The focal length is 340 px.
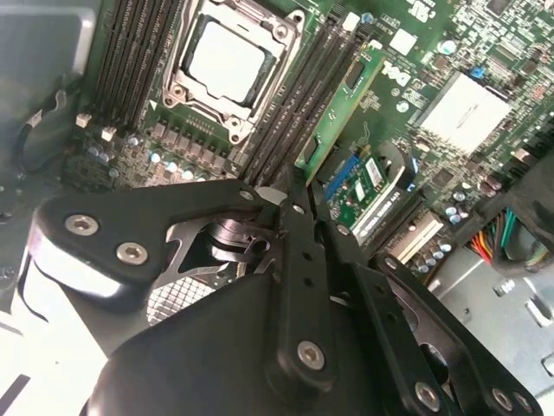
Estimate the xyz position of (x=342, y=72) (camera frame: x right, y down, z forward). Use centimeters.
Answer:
(4.5, -9.0, 23.2)

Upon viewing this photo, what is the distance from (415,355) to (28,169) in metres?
0.273

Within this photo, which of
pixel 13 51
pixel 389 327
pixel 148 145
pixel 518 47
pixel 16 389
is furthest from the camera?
pixel 16 389

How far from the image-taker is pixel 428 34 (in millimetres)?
218

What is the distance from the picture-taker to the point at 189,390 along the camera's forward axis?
0.058 meters

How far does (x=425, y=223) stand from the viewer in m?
0.276

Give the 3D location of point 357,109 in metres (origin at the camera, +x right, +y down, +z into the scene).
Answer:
(0.059, -0.069, 0.247)

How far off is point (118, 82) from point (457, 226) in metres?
0.285

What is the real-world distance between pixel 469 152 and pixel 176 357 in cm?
24.6

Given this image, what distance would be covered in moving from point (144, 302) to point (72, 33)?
227 mm

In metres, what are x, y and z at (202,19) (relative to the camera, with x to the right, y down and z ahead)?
(-0.047, -0.121, 0.222)

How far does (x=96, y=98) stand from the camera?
0.259 metres

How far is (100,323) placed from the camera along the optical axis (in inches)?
2.72

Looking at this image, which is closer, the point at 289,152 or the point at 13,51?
the point at 13,51

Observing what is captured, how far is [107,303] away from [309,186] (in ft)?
0.345

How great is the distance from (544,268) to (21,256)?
1.093 ft

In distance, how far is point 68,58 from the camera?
0.235 metres

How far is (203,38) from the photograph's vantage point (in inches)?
8.91

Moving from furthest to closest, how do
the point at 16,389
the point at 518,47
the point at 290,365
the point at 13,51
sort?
the point at 16,389 > the point at 518,47 > the point at 13,51 > the point at 290,365

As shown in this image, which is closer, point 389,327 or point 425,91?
point 389,327

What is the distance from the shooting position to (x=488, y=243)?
0.255 m

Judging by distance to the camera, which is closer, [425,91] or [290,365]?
[290,365]

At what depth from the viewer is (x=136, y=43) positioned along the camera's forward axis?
23.8cm
